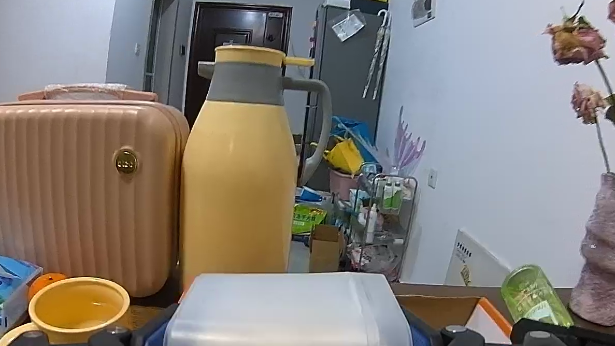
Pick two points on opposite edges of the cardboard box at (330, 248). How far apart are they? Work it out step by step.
Real size: about 18.9 cm
Edges: (309, 248), (343, 249)
Apparent size = sqrt((343 - 309)^2 + (249 - 248)^2) = 34 px
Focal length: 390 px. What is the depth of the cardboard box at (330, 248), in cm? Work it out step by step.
Depth = focal length * real size / apparent size = 390 * 18.9 / 34 = 216.8 cm
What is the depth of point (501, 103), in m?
1.22
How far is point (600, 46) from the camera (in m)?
0.28
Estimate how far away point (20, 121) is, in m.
0.36
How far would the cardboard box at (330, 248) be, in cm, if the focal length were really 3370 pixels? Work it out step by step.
Depth = focal length * real size / apparent size = 3370 * 18.9 / 34 = 1873.3 cm
